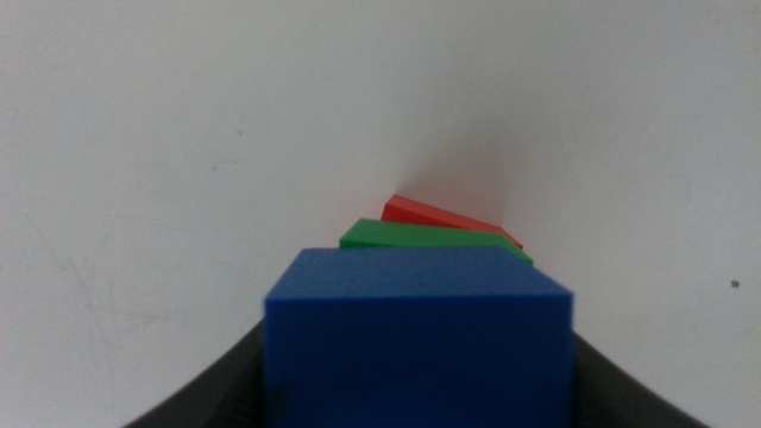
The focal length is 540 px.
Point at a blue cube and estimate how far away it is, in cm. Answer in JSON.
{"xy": [419, 334], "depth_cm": 9.2}
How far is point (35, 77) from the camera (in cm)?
23.4
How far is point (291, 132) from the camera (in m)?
0.230
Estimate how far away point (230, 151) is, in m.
0.232
